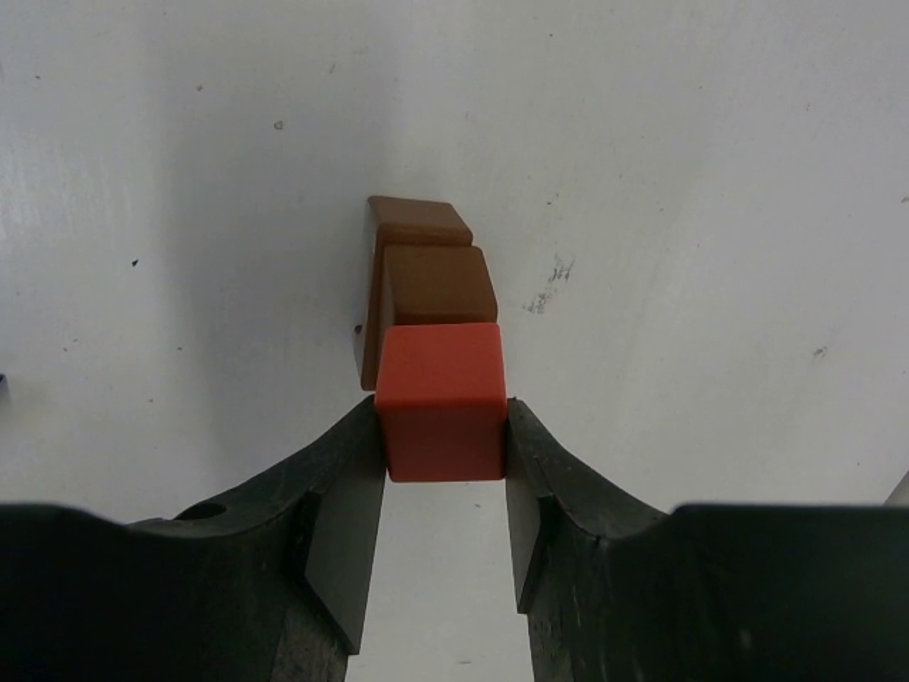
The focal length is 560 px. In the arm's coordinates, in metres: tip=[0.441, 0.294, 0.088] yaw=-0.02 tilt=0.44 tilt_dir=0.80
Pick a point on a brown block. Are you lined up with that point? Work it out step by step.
Brown block: at (405, 220)
Spot straight below the gripper: (445, 408)
Gap right in the picture ≈ 0.001 m
Gap up in the picture ≈ 0.036 m
Picture right, in the arm's axes = (cos(yaw), sin(yaw)) = (cos(-0.02), sin(-0.02)) = (1.000, -0.020)
Picture up, in the arm's axes = (-sin(yaw), cos(yaw)) = (0.020, 1.000)
Move = gap right · picture right + gap up · picture up = 0.001 · (1.000, -0.020) + 0.036 · (0.020, 1.000) = (0.002, 0.036) m
Goal = tip + move = (0.441, 0.294) + (0.002, 0.036) = (0.443, 0.330) m
Distance to move = √(0.002² + 0.036²) = 0.036 m
Lined up (within 0.02 m)? 0.036 ≥ 0.02, so no
